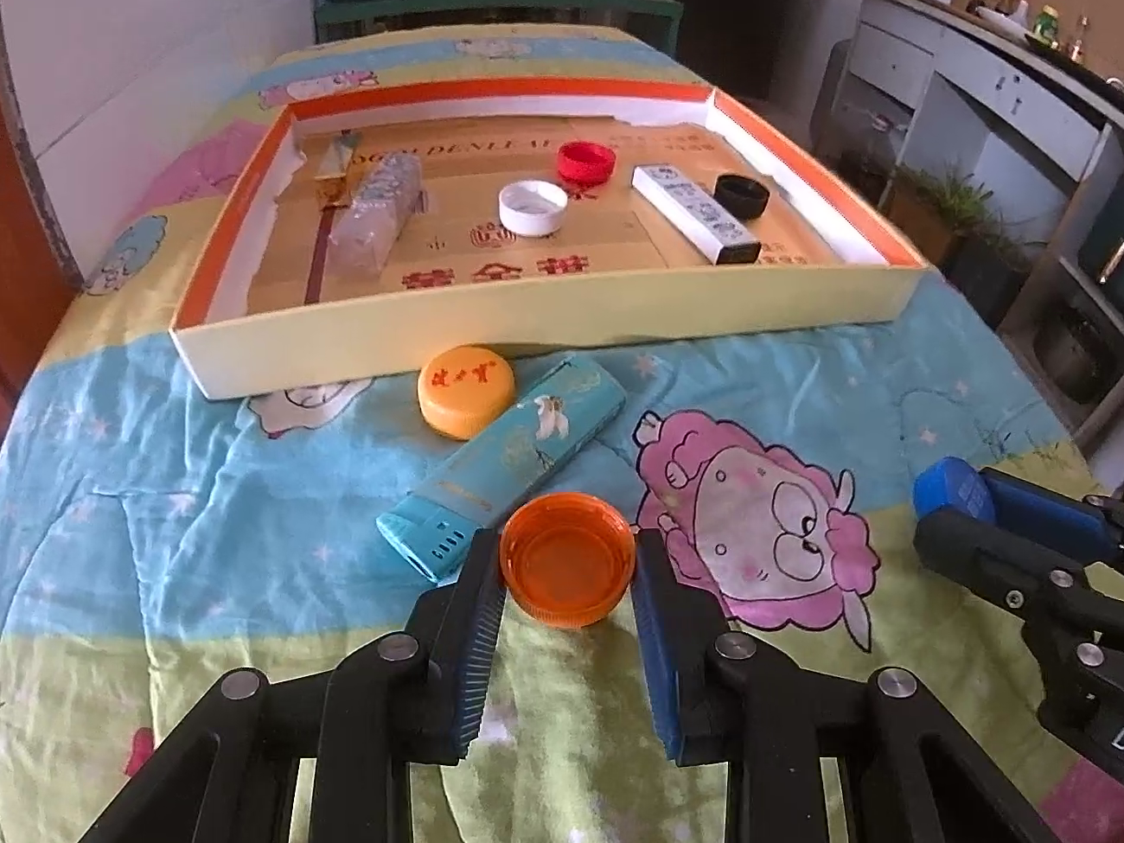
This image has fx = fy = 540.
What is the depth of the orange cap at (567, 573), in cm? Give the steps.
True size ≈ 3.1 cm
Endpoints: (567, 492), (567, 629)
Apparent size = 629 - 492 = 137 px
Depth = focal length · true size / apparent size = 540 · 3.1 / 137 = 12.2 cm
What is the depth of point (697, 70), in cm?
191.5
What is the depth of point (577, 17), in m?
1.735
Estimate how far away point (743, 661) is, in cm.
7.1
